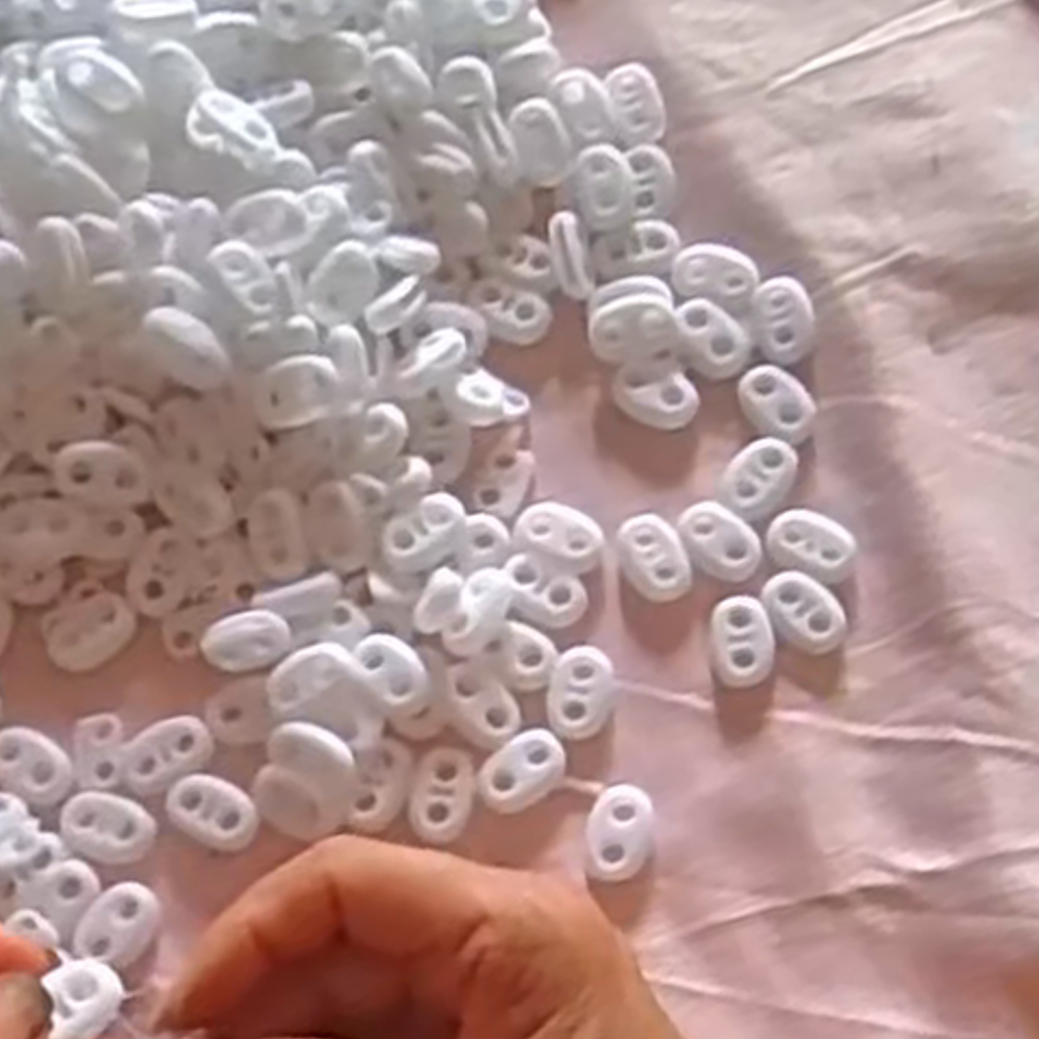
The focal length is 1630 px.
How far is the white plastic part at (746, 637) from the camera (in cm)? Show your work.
Endpoints: (742, 595), (742, 691)
Real size ≈ 2.3 cm
Size in the image = 691 − 595 = 96 px
Depth = focal length × real size / size in the image = 1630 × 2.3 / 96 = 39.1 cm
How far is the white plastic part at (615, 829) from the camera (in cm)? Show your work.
Endpoints: (619, 784), (619, 885)
Real size ≈ 2.3 cm
Size in the image = 885 − 784 = 101 px
Depth = focal length × real size / size in the image = 1630 × 2.3 / 101 = 37.1 cm
